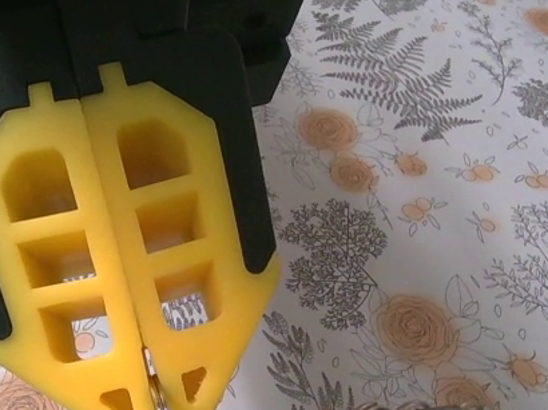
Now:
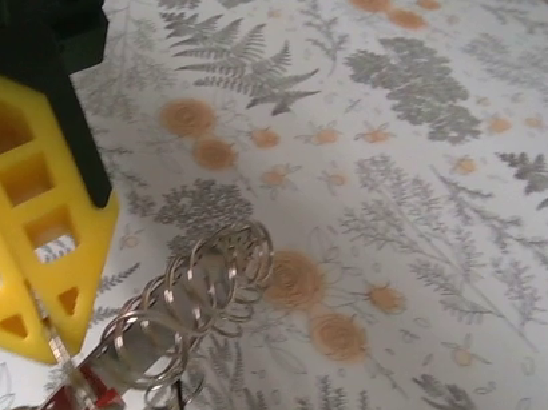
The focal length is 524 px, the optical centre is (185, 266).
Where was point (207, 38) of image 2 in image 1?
[360, 45]
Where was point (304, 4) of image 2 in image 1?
[474, 20]
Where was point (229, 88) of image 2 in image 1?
[377, 104]
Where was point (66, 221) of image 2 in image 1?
moved
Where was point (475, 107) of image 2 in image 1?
out of view
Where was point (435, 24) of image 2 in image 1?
out of view
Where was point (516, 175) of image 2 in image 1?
out of view
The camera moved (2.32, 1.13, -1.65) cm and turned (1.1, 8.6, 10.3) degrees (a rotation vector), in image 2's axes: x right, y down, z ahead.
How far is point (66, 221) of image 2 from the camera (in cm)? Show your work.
Match in image 1: it moved, so can't triangulate
Depth ≈ 12.0 cm
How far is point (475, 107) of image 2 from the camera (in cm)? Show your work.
Match in image 1: out of view, so can't triangulate
Depth ≈ 38.9 cm
